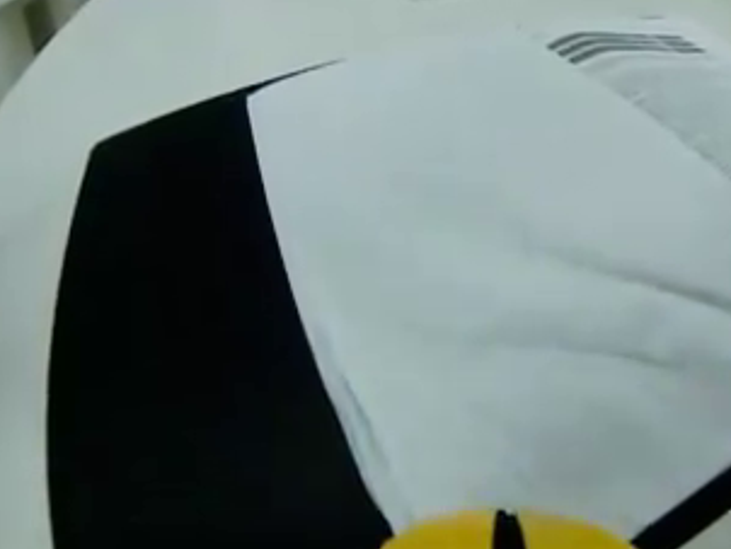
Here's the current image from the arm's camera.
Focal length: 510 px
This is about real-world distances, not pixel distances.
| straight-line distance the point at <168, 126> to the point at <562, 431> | 27.9 centimeters |
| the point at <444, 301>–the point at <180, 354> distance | 9.5 centimeters |
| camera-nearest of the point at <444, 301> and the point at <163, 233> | The point at <444, 301> |
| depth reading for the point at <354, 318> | 16.8 centimeters |
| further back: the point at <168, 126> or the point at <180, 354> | The point at <168, 126> |
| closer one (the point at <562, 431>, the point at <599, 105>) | The point at <562, 431> |
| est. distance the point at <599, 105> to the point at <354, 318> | 17.4 centimeters |
